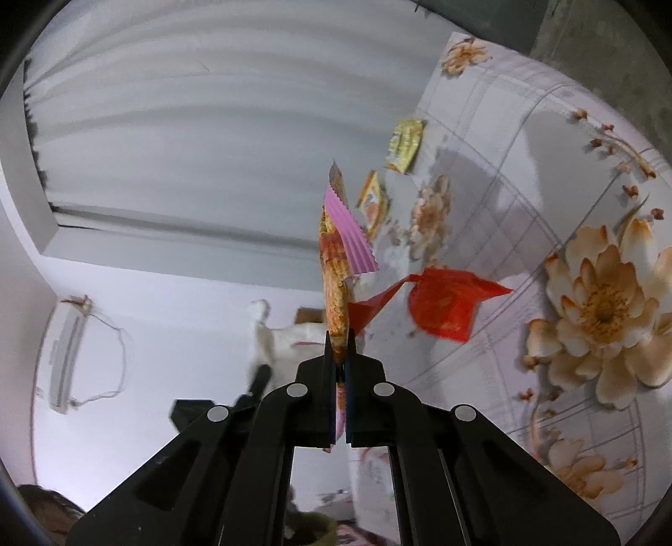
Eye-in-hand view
The estimated depth of the surface at (424, 143) from the camera is 29.8 centimeters.
The distance from the camera to the surface at (240, 264) is 130.9 centimeters.
The camera's distance to the surface at (258, 214) comes out to 116.2 centimeters.
